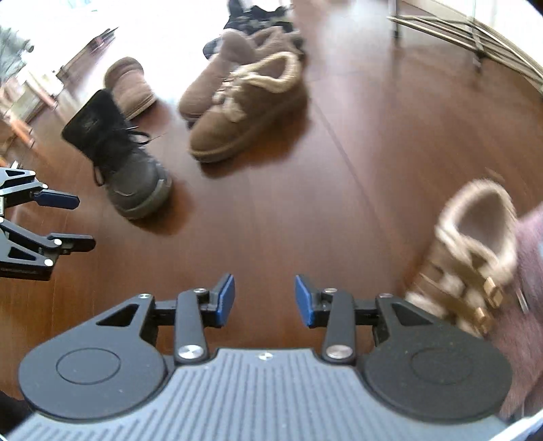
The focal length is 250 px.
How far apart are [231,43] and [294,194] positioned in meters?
0.254

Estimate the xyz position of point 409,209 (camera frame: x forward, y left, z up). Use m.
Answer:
(0.272, -0.166, 0.017)

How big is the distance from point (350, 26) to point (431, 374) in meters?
0.778

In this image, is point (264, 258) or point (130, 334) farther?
point (264, 258)

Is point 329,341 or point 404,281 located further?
point 404,281

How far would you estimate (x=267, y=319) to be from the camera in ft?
0.830

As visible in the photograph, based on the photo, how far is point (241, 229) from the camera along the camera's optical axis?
308 millimetres

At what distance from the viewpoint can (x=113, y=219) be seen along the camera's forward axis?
385mm

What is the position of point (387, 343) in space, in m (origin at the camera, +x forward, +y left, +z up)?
(0.060, -0.033, -0.032)

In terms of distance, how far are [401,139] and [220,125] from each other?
261mm

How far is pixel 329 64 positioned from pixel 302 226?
368mm

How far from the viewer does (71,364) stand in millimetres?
44

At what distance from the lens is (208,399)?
43mm

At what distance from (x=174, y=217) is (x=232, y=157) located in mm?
120

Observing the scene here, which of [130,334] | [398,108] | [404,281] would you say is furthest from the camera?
[398,108]

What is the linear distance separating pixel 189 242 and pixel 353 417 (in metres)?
0.305

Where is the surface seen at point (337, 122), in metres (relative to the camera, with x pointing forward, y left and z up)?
(0.360, -0.105, 0.153)

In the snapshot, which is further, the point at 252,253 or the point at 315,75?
the point at 315,75

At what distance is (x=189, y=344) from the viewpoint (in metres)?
0.063

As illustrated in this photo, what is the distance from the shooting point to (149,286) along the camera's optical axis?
303 mm

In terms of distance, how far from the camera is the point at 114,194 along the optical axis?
324 millimetres

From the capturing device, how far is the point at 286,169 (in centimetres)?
33.7

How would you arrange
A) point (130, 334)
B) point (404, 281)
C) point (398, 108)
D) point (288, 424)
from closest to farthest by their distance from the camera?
point (288, 424) → point (130, 334) → point (404, 281) → point (398, 108)
